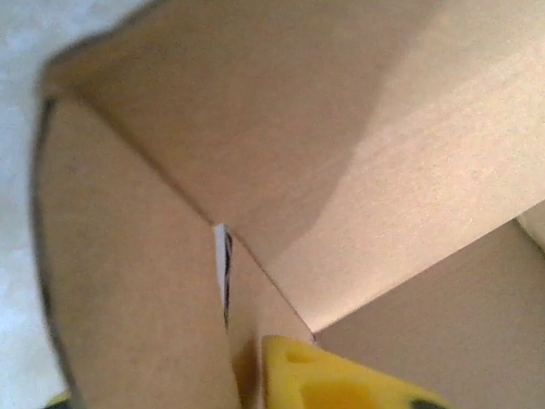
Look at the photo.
the spot at x=26, y=7 or the spot at x=305, y=369 in front - The spot at x=305, y=369.
the spot at x=15, y=174 depth estimate - 23 centimetres.
est. distance the spot at x=19, y=297 to the spot at x=53, y=391 - 5 centimetres.
